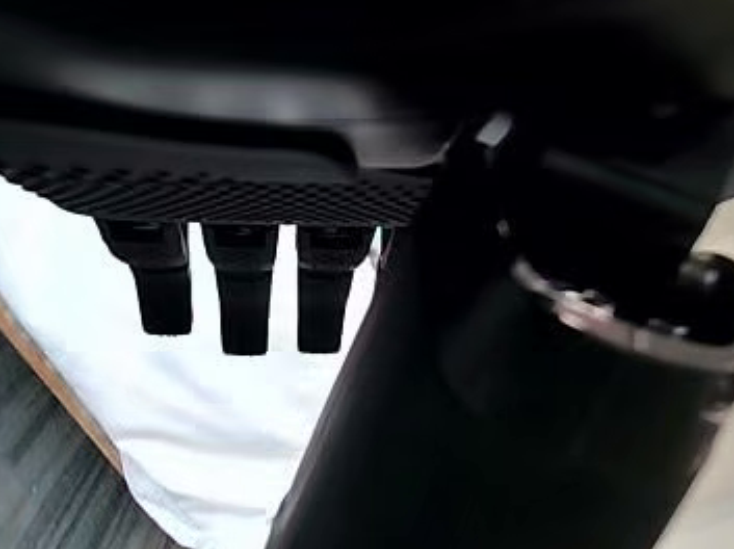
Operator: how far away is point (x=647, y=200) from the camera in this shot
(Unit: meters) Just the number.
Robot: 0.066
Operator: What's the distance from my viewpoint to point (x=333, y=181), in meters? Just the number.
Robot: 0.079
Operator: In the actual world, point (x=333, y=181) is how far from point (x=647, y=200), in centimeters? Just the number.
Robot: 3.4
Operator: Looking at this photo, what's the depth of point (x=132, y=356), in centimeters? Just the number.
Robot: 62.2
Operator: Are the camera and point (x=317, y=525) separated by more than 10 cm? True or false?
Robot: false
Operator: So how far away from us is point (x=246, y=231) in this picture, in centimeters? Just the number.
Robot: 12.4
